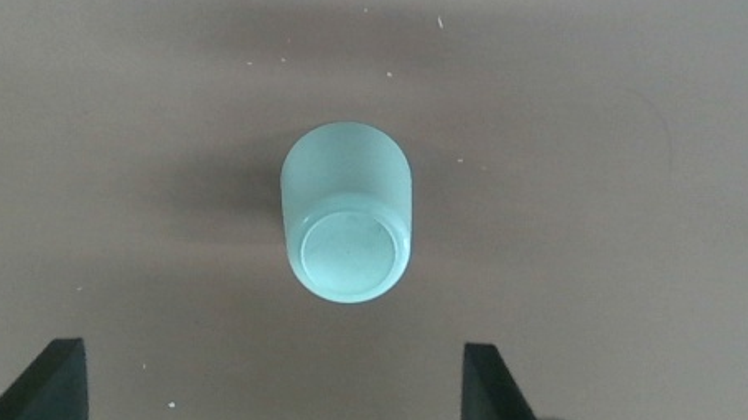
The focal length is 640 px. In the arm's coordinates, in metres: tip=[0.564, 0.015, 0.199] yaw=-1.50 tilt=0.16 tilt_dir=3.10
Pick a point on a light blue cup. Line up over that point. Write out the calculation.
Light blue cup: at (346, 173)
Going straight down, the gripper lands at: (306, 140)
Offset right in the image ~ 0.021 m
Offset up in the image ~ -0.003 m
Image right, in the arm's axes = (cos(yaw), sin(yaw)) = (cos(-1.50), sin(-1.50)) = (0.071, -0.997)
Image up, in the arm's axes = (-sin(yaw), cos(yaw)) = (0.997, 0.071)
Move = offset right * image right + offset up * image up = 0.021 * (0.071, -0.997) + (-0.003) * (0.997, 0.071) = (-0.002, -0.021) m
New position = tip + move = (0.564, 0.015) + (-0.002, -0.021) = (0.562, -0.006) m
Distance to move = sqrt((-0.002)**2 + (-0.021)**2) = 0.021 m
Lined up to begin with (within 0.02 m)? 0.021 >= 0.02, so no
